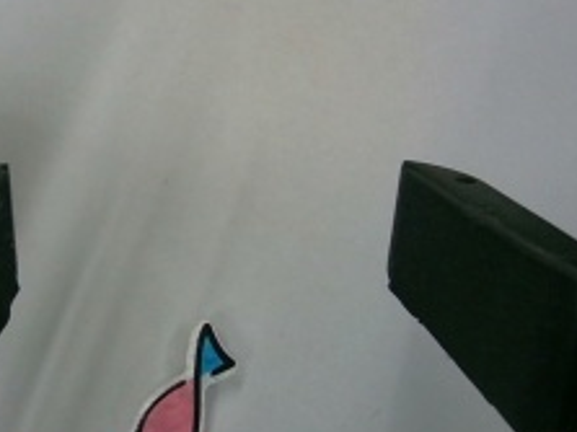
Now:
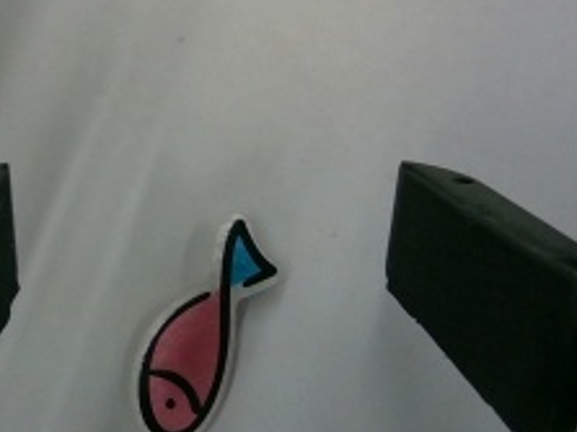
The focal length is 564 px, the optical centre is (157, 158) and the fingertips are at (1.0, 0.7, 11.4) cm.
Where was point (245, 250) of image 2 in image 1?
[211, 347]
